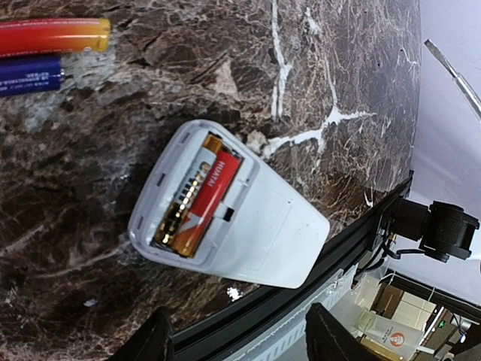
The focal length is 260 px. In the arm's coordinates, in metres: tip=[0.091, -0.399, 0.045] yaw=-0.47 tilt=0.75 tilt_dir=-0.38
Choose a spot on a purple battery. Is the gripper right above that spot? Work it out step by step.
Purple battery: at (28, 74)
Where the gripper would land: (189, 276)
Gap right in the image ≈ -0.048 m
Gap up in the image ≈ 0.093 m
Image right, in the arm's axes = (cos(yaw), sin(yaw)) = (cos(-0.47), sin(-0.47)) = (0.892, -0.453)
Image up, in the arm's axes = (-sin(yaw), cos(yaw)) = (0.453, 0.892)
Move = gap right × image right + gap up × image up = -0.048 × (0.892, -0.453) + 0.093 × (0.453, 0.892) = (-0.001, 0.105) m
Goal = tip + move = (0.091, -0.399) + (-0.001, 0.105) = (0.090, -0.294) m
Length of the move = √((-0.001)² + 0.105²) = 0.105 m
Lined up (within 0.02 m)? 0.105 ≥ 0.02, so no
